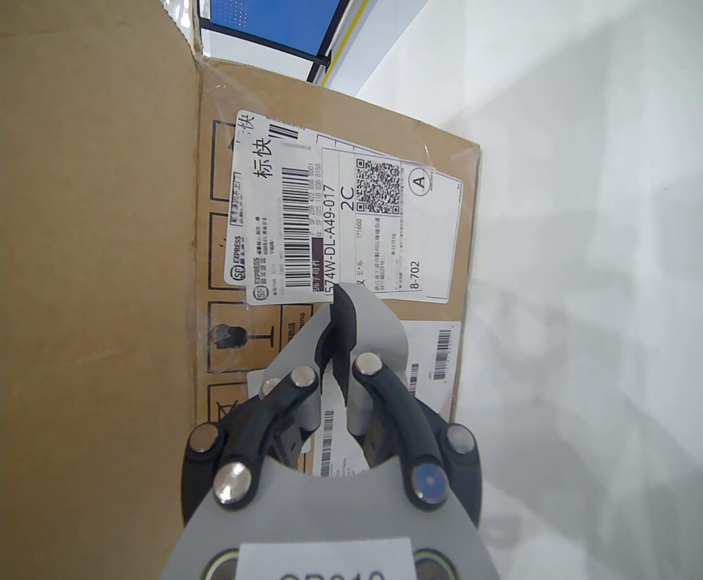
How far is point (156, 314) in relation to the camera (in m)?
0.099

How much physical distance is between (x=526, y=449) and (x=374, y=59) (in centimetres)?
214.3

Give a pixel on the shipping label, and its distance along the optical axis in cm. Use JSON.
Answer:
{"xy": [341, 220], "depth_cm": 13.7}

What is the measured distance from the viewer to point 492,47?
0.492 feet

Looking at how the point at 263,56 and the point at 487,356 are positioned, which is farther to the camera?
the point at 263,56

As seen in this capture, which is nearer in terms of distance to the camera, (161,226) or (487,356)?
(161,226)

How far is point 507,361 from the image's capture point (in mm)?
150

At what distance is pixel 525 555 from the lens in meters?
0.132

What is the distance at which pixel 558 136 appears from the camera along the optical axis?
12.0 cm

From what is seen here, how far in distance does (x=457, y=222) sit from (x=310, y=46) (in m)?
2.732

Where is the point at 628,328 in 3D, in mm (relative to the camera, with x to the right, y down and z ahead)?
(116, 15, 98)

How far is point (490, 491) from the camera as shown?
0.157m

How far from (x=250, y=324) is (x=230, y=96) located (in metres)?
0.103

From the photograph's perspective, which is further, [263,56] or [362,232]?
[263,56]

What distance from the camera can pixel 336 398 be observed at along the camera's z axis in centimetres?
14.4

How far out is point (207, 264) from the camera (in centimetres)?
11.5

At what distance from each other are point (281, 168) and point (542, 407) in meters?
0.175

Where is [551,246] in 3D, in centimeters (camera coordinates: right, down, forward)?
(10.5, -2.2, 12.6)
